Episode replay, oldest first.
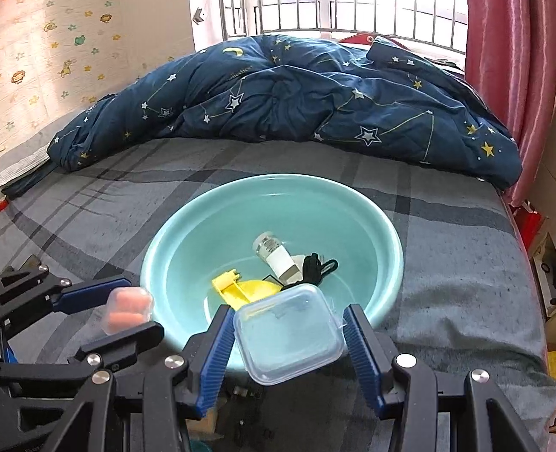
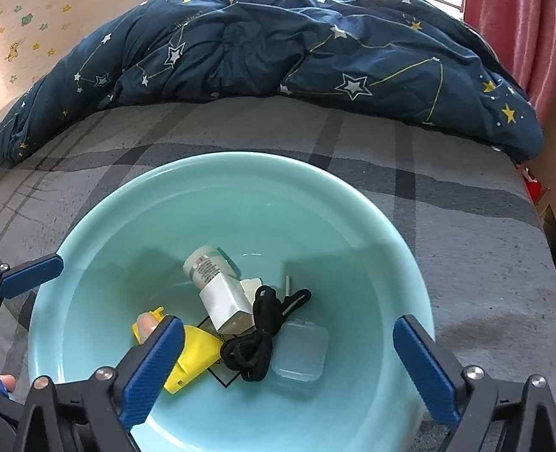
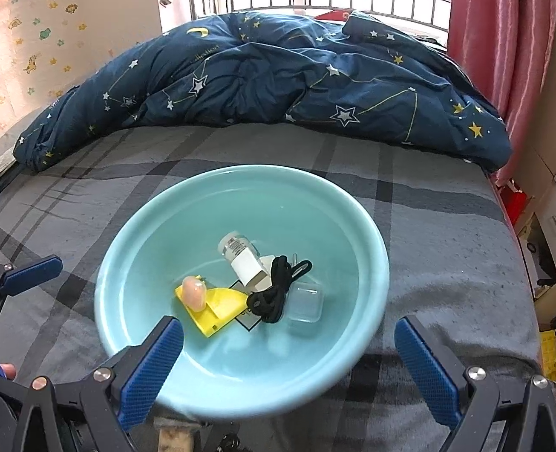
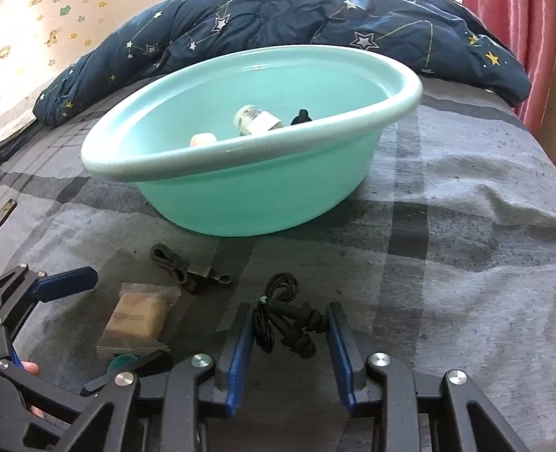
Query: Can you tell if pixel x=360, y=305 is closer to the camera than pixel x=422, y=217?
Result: yes
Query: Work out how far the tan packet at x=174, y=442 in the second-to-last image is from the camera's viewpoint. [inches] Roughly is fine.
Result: 6
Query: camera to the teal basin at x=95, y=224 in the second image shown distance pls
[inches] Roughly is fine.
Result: 7
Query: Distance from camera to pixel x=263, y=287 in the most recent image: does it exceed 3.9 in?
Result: yes
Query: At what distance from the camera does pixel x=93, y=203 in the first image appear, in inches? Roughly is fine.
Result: 22
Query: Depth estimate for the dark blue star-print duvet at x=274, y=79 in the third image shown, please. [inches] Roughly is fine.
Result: 20
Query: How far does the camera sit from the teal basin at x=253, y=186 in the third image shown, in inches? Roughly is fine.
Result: 12
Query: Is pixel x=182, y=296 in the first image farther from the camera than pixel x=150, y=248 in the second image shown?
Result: yes
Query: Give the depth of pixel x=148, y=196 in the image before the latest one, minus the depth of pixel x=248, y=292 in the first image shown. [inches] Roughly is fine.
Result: 5
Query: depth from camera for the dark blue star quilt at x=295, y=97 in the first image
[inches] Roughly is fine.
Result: 23
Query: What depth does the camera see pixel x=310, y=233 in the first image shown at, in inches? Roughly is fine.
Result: 14
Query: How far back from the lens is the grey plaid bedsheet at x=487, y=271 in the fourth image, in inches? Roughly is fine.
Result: 5
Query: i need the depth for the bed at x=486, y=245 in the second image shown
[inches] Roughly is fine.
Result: 9
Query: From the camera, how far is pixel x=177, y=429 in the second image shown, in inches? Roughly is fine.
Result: 6
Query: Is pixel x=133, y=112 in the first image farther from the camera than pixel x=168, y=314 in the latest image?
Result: yes
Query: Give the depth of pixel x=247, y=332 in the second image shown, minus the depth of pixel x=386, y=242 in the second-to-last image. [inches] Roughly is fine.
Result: -5
